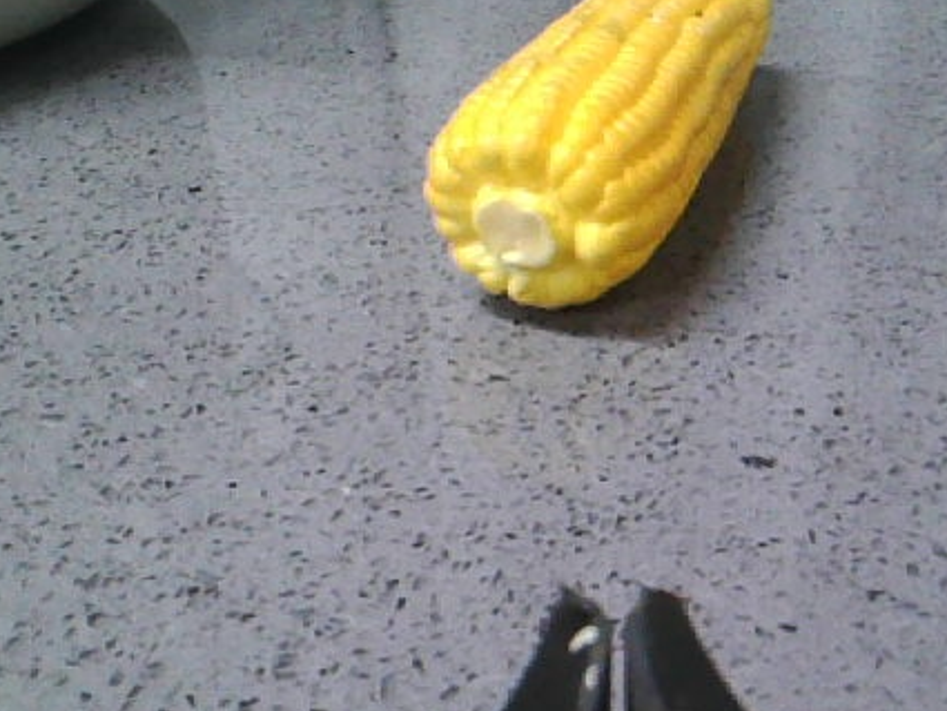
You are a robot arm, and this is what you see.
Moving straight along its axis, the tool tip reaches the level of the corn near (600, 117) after 122 mm.
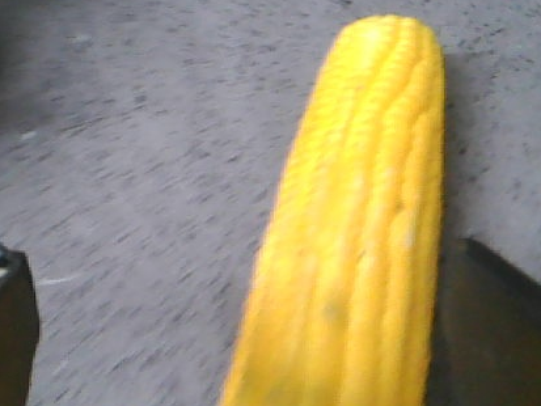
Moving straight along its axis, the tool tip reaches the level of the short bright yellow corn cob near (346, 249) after 51 mm.
